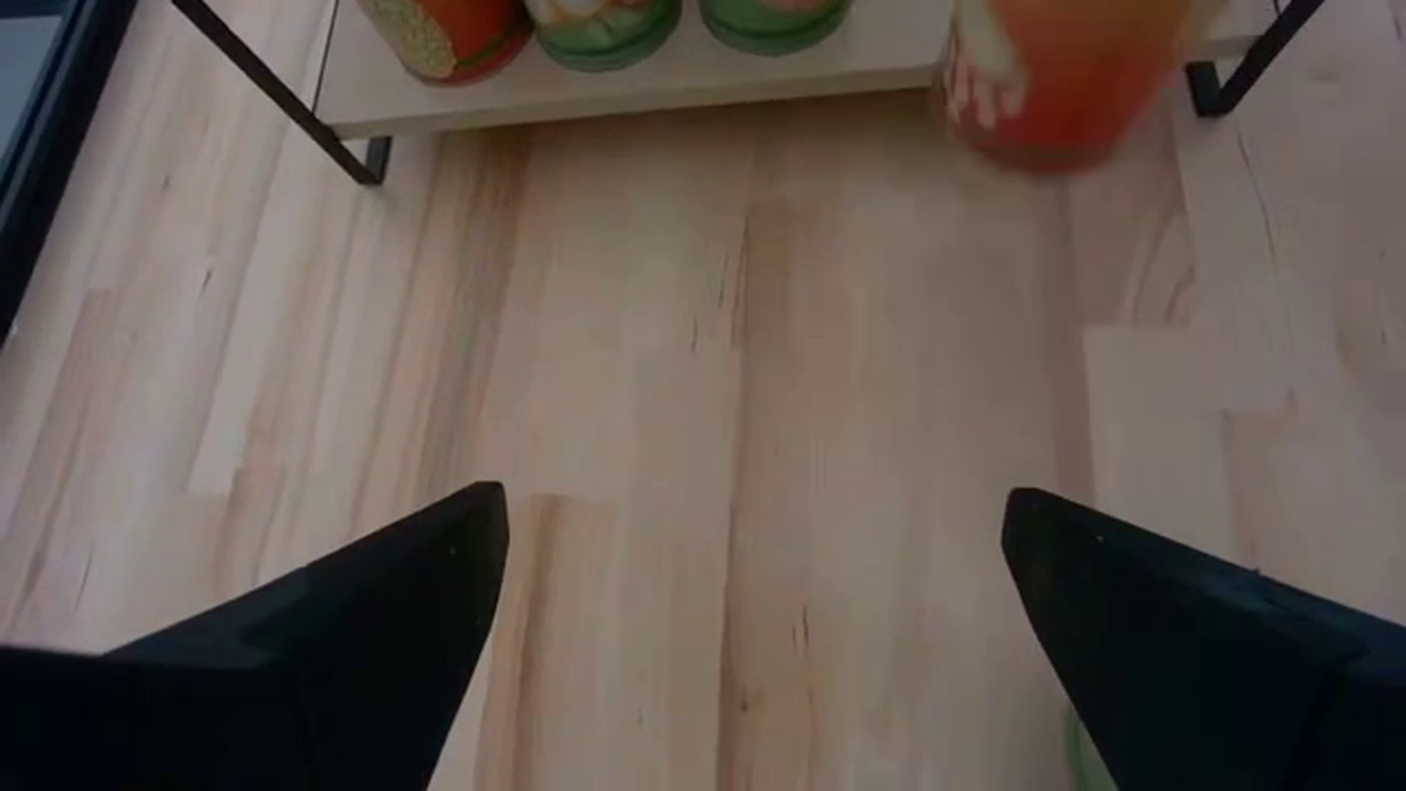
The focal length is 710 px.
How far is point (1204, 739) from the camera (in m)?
0.072
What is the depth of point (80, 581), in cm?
31.9
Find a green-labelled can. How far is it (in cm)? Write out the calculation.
Position in the image: (598, 34)
Edges: (537, 36), (666, 36)
Span in the image = 666 - 537 = 129 px
Real span ≈ 5.6 cm
Distance = focal length · real span / span in the image = 710 · 5.6 / 129 = 30.8 cm
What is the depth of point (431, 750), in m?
0.083
